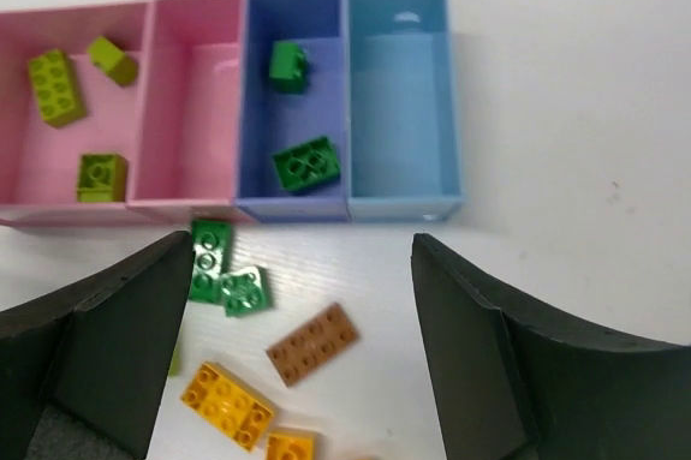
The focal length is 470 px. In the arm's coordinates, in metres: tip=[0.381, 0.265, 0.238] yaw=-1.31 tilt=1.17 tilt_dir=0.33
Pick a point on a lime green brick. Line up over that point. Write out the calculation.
Lime green brick: at (52, 76)
Going straight down, the gripper lands at: (354, 292)
Error right in the picture ≈ -0.263 m
Error up in the picture ≈ 0.185 m
Picture right, in the arm's axes = (cos(yaw), sin(yaw)) = (cos(-1.31), sin(-1.31)) = (0.258, -0.966)
Picture up, in the arm's axes = (-sin(yaw), cos(yaw)) = (0.966, 0.258)
Move = error right × picture right + error up × picture up = -0.263 × (0.258, -0.966) + 0.185 × (0.966, 0.258) = (0.111, 0.302) m
Target = tip + move = (0.381, 0.265) + (0.111, 0.302) = (0.492, 0.567) m
Distance to move = √(0.111² + 0.302²) = 0.322 m
Already lined up (within 0.02 m)? 0.322 ≥ 0.02, so no
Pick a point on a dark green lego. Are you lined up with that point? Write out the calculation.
Dark green lego: at (287, 60)
Going straight down, the gripper lands at: (354, 292)
Error right in the picture ≈ -0.047 m
Error up in the picture ≈ 0.177 m
Picture right, in the arm's axes = (cos(yaw), sin(yaw)) = (cos(-1.31), sin(-1.31)) = (0.258, -0.966)
Picture up, in the arm's axes = (-sin(yaw), cos(yaw)) = (0.966, 0.258)
Move = error right × picture right + error up × picture up = -0.047 × (0.258, -0.966) + 0.177 × (0.966, 0.258) = (0.159, 0.091) m
Target = tip + move = (0.381, 0.265) + (0.159, 0.091) = (0.540, 0.356) m
Distance to move = √(0.159² + 0.091²) = 0.183 m
Lined up (within 0.02 m)? 0.183 ≥ 0.02, so no
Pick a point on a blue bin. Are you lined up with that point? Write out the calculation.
Blue bin: at (405, 145)
Going straight down, the gripper lands at: (354, 292)
Error right in the picture ≈ 0.043 m
Error up in the picture ≈ 0.115 m
Picture right, in the arm's axes = (cos(yaw), sin(yaw)) = (cos(-1.31), sin(-1.31)) = (0.258, -0.966)
Picture up, in the arm's axes = (-sin(yaw), cos(yaw)) = (0.966, 0.258)
Move = error right × picture right + error up × picture up = 0.043 × (0.258, -0.966) + 0.115 × (0.966, 0.258) = (0.122, -0.012) m
Target = tip + move = (0.381, 0.265) + (0.122, -0.012) = (0.503, 0.253) m
Distance to move = √(0.122² + (-0.012)²) = 0.123 m
Lined up (within 0.02 m)? 0.123 ≥ 0.02, so no
